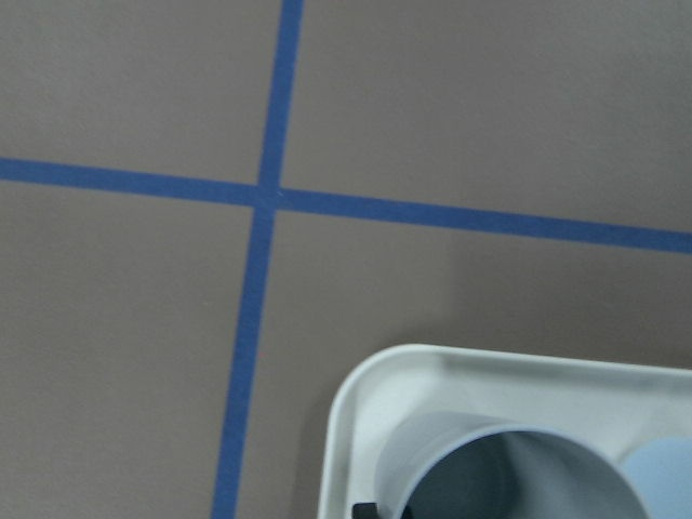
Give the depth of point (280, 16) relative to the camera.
about 22.9 centimeters

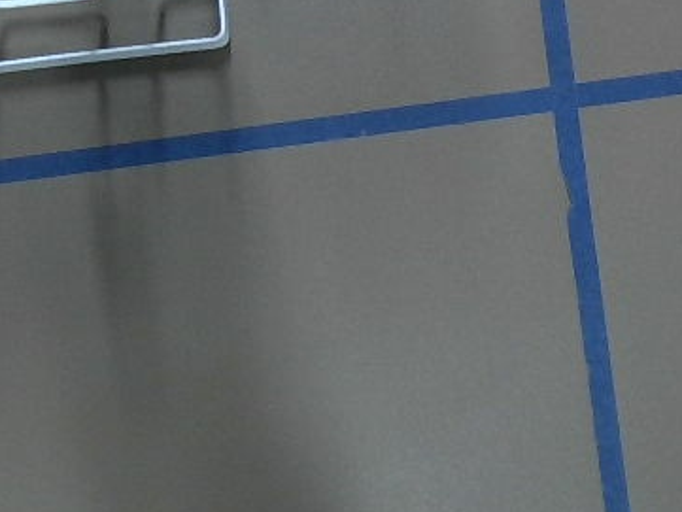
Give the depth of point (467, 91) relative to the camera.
about 35.1 centimeters

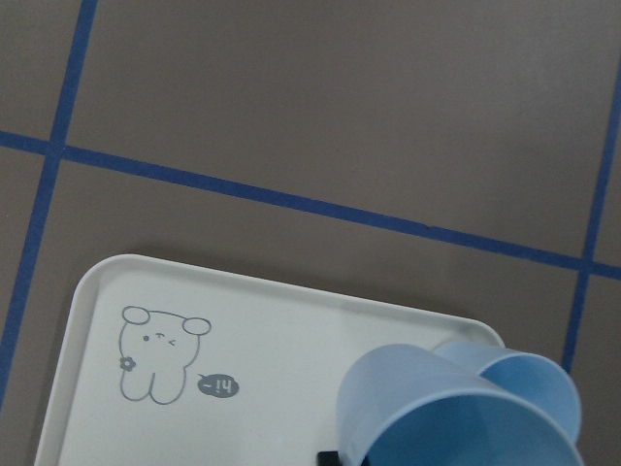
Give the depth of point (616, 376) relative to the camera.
about 35.6 centimeters

